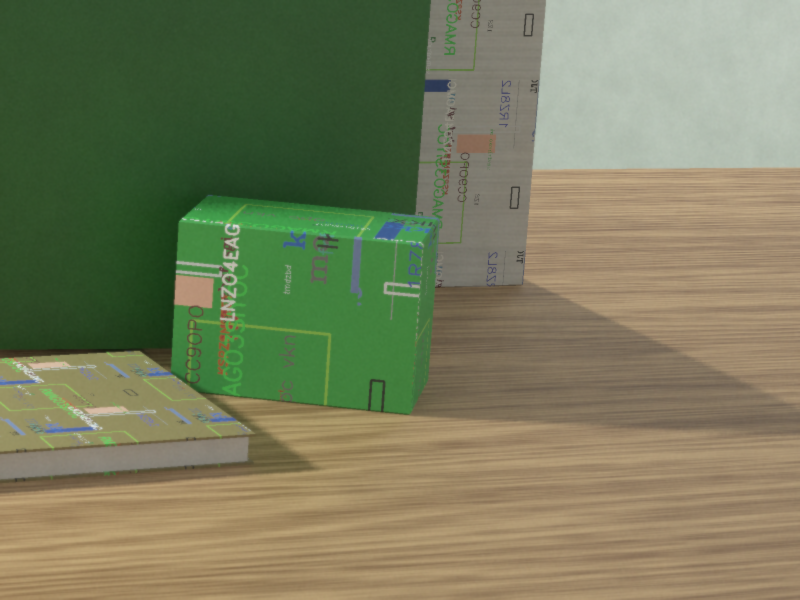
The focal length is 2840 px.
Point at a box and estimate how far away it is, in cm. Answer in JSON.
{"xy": [305, 303], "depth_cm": 110.5}
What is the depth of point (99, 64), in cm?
113.8
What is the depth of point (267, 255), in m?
1.103
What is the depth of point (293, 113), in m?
1.166
